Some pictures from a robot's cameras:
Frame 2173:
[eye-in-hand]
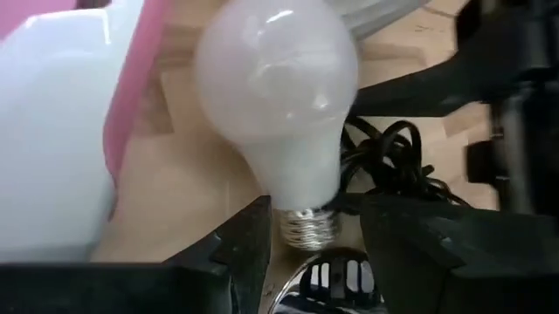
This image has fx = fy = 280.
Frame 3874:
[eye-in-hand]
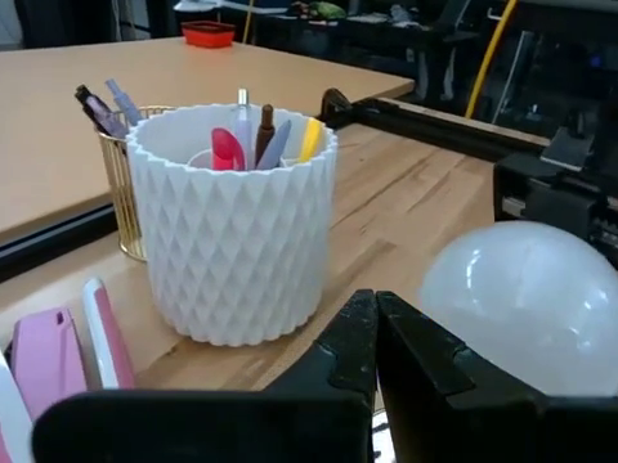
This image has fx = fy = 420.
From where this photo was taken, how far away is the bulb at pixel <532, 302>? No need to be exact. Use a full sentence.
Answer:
The camera's distance to the bulb at pixel <532, 302> comes out to 0.13 m.
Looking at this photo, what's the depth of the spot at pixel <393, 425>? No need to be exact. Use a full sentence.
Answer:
The distance from the camera to the spot at pixel <393, 425> is 0.08 m.
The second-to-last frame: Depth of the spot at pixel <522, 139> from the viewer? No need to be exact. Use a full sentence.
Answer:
The estimated depth of the spot at pixel <522, 139> from the camera is 0.12 m.
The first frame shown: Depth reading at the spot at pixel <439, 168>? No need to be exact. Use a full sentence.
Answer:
The spot at pixel <439, 168> has a depth from the camera of 0.22 m.
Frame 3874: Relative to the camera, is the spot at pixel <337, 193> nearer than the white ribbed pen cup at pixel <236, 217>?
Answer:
nope
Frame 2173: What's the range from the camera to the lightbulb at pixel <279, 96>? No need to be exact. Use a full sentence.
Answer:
The lightbulb at pixel <279, 96> sits 0.09 m from the camera.
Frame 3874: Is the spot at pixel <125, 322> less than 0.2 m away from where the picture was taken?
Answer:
nope
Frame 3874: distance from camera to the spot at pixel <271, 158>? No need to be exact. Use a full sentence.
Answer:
The depth of the spot at pixel <271, 158> is 0.23 m.
